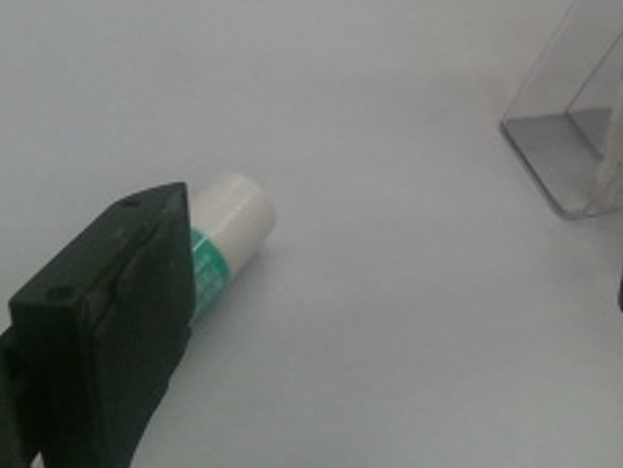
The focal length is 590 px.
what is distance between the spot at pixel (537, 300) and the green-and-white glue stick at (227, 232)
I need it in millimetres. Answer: 116
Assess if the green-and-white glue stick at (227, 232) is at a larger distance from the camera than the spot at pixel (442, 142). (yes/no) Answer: No.
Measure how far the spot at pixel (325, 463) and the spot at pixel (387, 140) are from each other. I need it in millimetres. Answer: 132
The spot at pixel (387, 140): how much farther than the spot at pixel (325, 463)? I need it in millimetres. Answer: 80
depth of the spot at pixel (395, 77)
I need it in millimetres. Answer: 269
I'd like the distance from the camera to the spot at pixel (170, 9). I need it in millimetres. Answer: 264
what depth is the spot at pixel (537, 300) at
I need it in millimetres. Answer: 211
